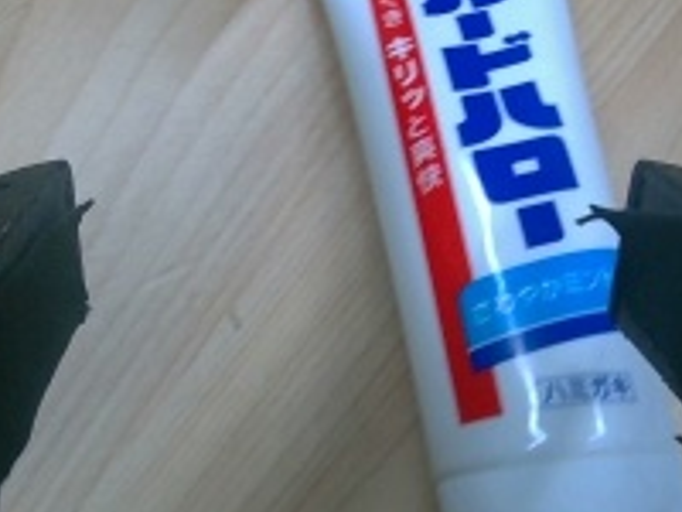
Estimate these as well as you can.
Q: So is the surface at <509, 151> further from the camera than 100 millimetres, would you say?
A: yes
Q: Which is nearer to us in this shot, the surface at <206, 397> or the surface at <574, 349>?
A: the surface at <574, 349>
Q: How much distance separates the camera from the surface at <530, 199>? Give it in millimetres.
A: 128 millimetres
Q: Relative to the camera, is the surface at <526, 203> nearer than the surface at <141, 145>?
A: yes
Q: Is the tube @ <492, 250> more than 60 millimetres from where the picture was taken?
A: yes
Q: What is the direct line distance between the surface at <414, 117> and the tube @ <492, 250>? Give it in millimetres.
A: 31 millimetres
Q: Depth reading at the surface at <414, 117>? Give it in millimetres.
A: 139 millimetres
